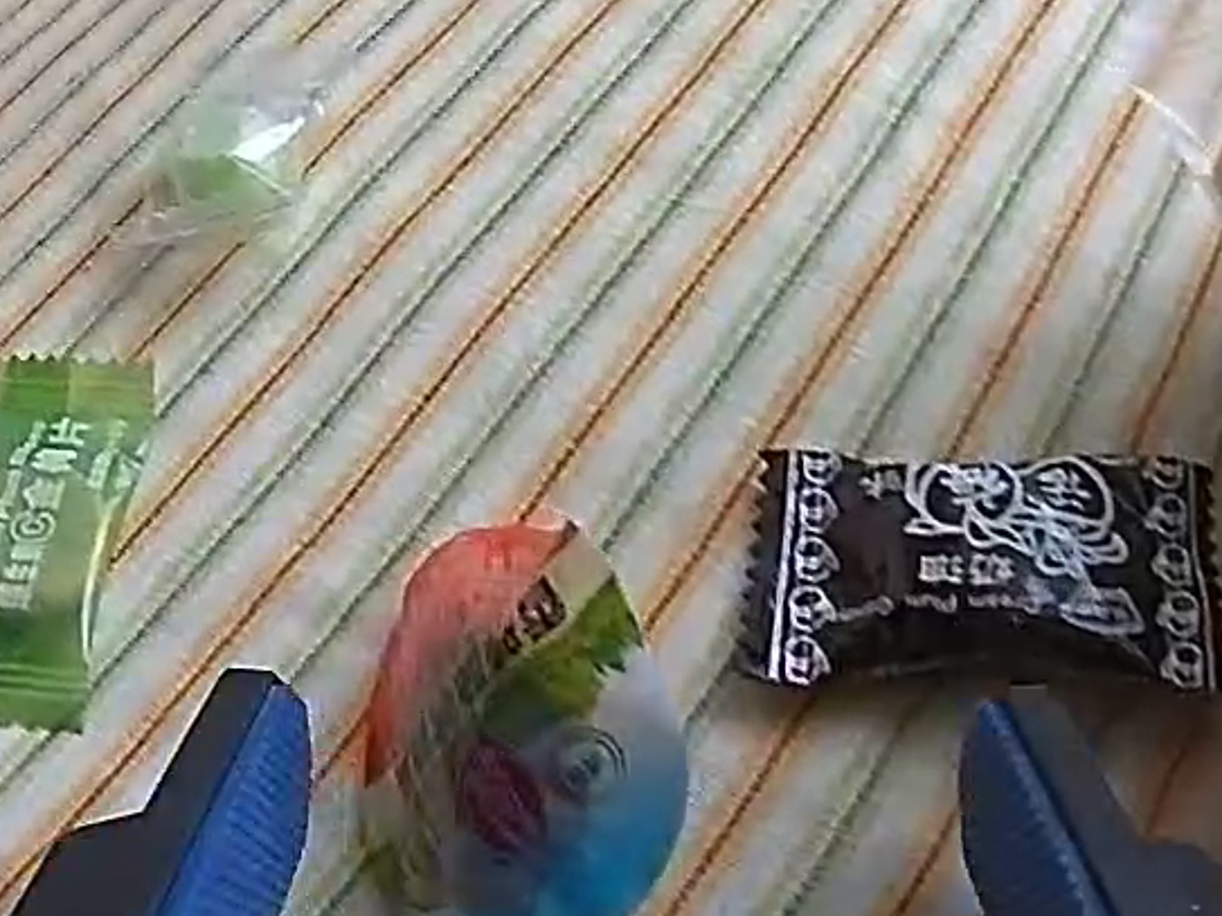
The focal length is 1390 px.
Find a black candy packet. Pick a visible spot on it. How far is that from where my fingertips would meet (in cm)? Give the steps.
Where the fingertips would meet: pixel (632, 736), depth ≈ 12.9 cm
Black candy packet: pixel (883, 563), depth ≈ 13.9 cm
Forward = object depth − fingertip depth = 13.9 − 12.9 = 1.0 cm
Right of the fingertips ≈ 2.6 cm
Down from the fingertips ≈ -1.5 cm
Distance = √(forward² + right² + down²) = √(1.0² + 2.6² + (-1.5)²) = 3.2 cm
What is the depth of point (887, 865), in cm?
12.7
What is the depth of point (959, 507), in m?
0.140
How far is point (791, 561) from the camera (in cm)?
14.5
